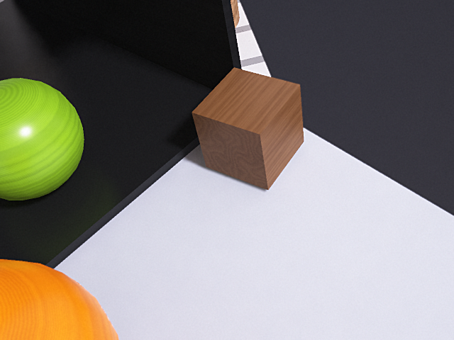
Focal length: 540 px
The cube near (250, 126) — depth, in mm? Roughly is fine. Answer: 243 mm.
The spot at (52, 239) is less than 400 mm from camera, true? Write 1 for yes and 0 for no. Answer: 1
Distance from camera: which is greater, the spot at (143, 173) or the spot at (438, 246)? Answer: The spot at (143, 173).
